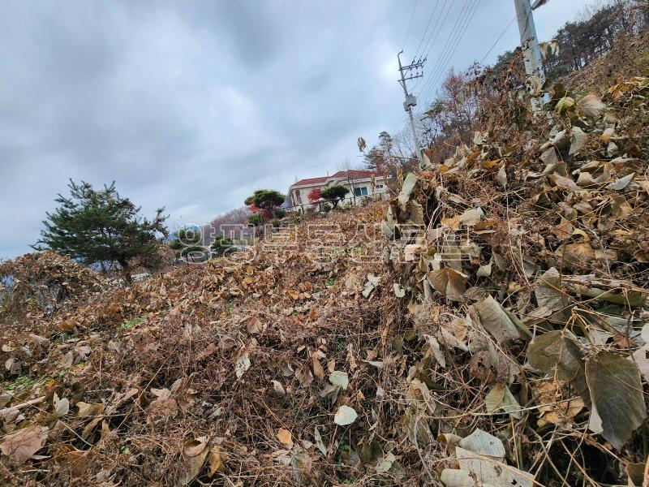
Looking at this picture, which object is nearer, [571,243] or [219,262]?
[571,243]

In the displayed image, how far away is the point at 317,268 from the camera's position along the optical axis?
131 inches

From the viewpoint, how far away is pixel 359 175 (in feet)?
86.0

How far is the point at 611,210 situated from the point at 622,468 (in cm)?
108

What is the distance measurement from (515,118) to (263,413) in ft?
8.91

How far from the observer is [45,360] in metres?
2.30

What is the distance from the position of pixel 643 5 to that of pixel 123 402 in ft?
50.1

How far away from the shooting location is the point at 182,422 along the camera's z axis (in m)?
1.51

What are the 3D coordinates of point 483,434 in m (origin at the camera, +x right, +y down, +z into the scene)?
(0.52, 0.63, 0.91)

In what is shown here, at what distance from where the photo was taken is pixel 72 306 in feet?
14.0

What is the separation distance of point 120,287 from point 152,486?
207 inches

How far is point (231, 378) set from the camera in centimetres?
176

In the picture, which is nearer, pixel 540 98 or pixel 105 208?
pixel 540 98

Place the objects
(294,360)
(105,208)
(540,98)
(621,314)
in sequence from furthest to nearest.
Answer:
(105,208), (540,98), (294,360), (621,314)

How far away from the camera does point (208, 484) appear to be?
1.32 metres

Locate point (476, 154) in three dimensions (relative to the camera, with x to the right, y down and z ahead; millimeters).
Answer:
(1013, -592, 1836)

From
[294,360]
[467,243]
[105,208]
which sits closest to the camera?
[467,243]

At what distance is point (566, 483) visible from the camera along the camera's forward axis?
76 cm

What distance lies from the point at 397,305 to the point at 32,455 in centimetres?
202

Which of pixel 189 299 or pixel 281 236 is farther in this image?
pixel 281 236

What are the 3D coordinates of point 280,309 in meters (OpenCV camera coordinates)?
(-0.39, 0.58, 2.41)

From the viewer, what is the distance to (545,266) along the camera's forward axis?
1.23 meters

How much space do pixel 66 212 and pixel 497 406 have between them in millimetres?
15399
